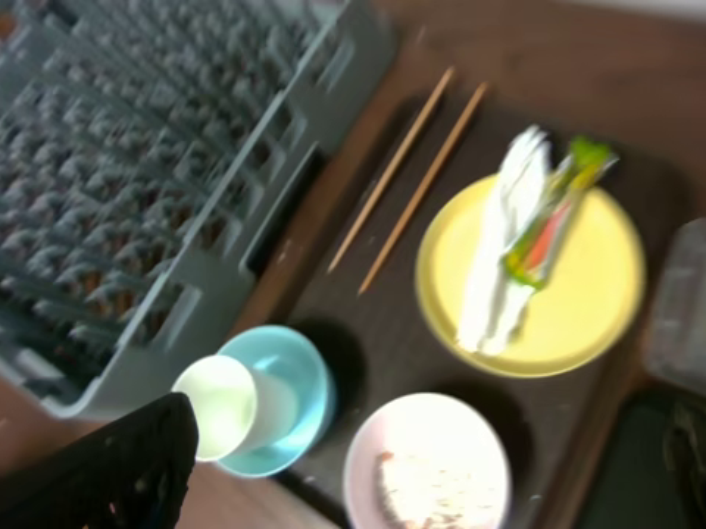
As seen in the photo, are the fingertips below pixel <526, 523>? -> No.
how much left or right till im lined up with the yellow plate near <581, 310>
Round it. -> 0.13 meters to the right.
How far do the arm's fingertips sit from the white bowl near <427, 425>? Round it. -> 0.30 meters.
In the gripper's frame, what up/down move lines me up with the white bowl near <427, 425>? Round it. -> 0.20 meters down.
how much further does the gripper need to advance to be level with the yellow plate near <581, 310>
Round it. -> 0.27 meters.
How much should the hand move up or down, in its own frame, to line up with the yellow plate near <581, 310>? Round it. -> 0.13 meters down.
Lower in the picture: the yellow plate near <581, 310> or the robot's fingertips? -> The robot's fingertips.
